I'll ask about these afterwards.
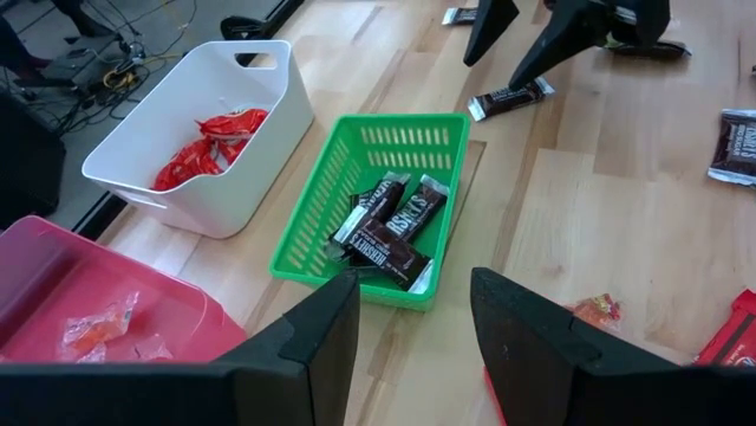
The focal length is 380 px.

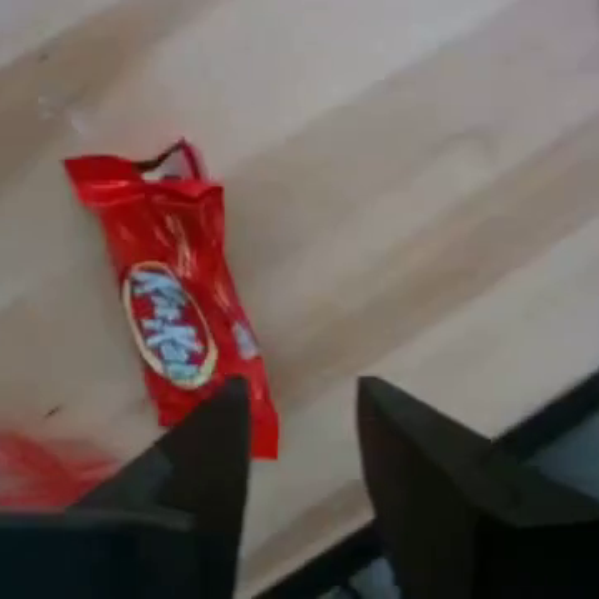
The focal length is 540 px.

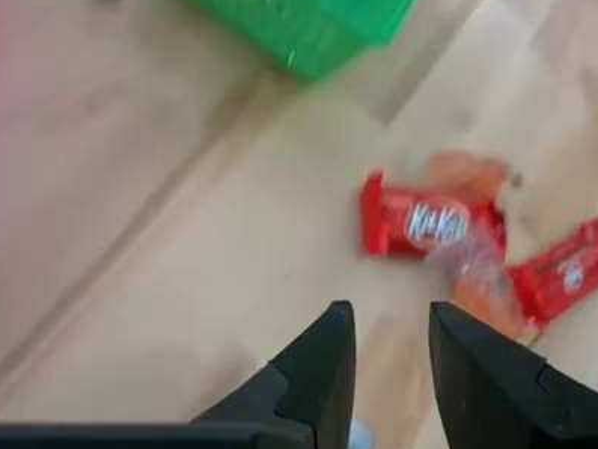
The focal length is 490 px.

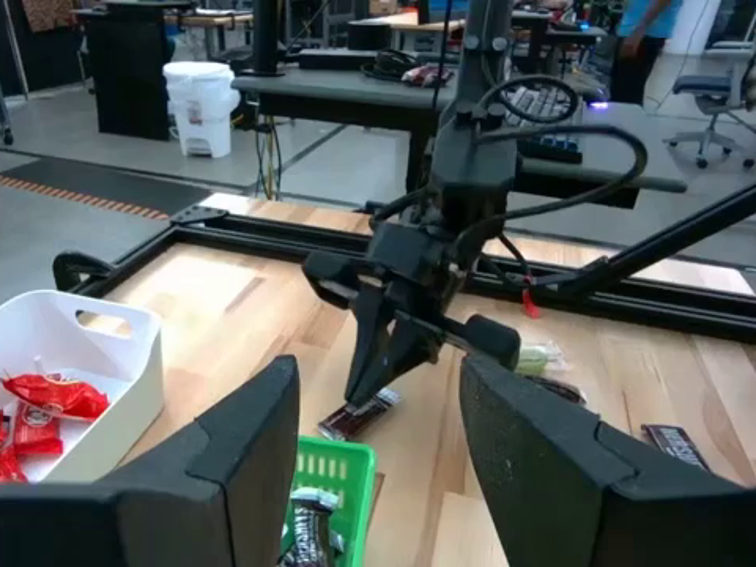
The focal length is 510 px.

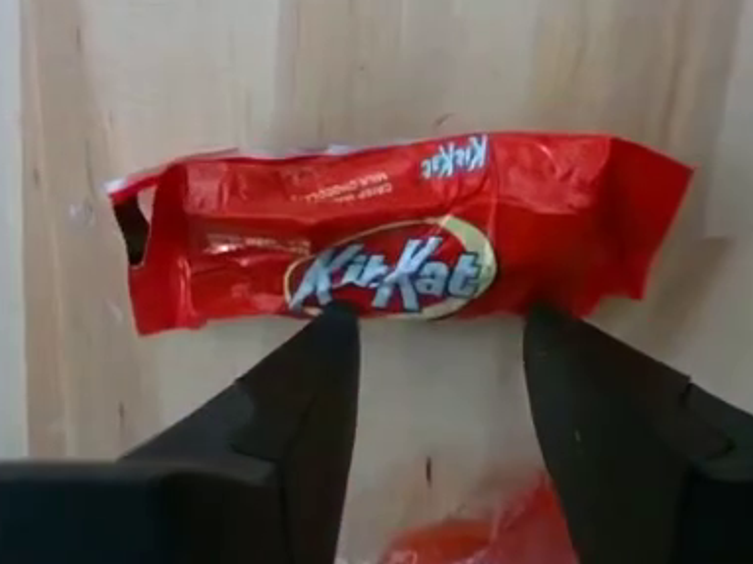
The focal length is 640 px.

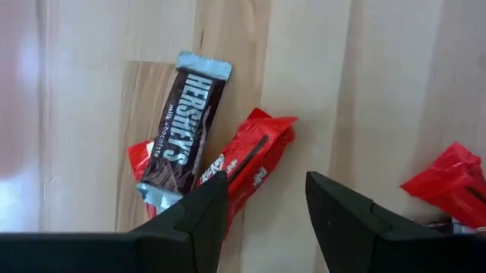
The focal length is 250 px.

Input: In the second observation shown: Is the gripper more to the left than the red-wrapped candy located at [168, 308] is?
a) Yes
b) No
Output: b
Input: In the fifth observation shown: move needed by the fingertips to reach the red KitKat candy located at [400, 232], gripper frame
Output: 8 mm left, 19 mm up, 4 mm back
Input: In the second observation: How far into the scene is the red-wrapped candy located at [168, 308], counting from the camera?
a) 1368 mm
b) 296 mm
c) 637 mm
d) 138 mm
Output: d
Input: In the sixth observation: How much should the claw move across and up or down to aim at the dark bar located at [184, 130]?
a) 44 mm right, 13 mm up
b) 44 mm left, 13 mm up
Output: b
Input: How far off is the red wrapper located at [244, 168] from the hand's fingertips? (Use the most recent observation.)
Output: 22 mm
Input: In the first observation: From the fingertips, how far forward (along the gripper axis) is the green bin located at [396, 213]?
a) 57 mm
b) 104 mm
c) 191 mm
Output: c
